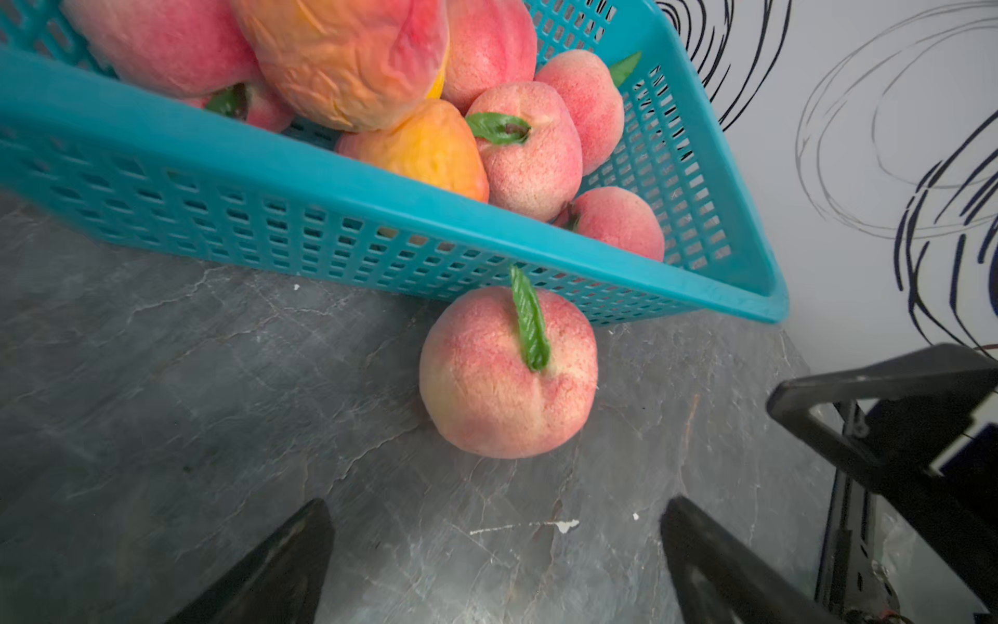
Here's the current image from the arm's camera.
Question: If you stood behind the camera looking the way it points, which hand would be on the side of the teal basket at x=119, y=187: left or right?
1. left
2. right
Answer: 1

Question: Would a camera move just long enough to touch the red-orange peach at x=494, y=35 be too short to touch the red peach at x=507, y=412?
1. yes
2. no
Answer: 2

